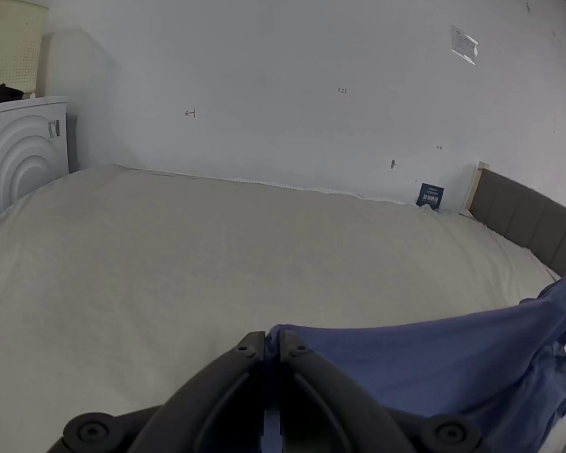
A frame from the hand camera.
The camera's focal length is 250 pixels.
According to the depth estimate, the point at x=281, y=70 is 36in from the camera.
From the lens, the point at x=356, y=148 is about 43in away.
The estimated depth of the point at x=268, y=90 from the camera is 38in.
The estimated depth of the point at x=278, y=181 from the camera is 45in.
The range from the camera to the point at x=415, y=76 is 38in.
